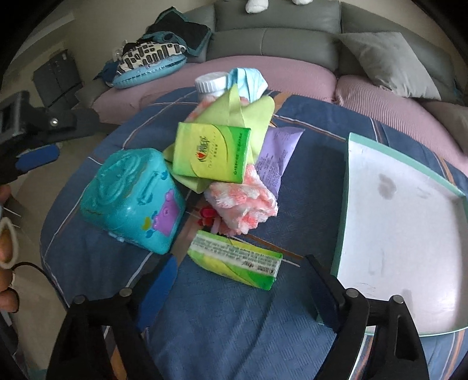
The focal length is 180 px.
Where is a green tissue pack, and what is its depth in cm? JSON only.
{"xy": [210, 152], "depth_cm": 13.9}
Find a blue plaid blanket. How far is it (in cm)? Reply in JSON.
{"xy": [234, 321], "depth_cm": 12.7}
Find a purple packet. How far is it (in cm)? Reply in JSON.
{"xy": [278, 152], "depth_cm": 18.3}
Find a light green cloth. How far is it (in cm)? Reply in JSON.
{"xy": [254, 117], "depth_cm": 14.8}
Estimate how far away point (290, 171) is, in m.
0.209
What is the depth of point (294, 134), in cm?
18.2
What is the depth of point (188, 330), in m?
0.123
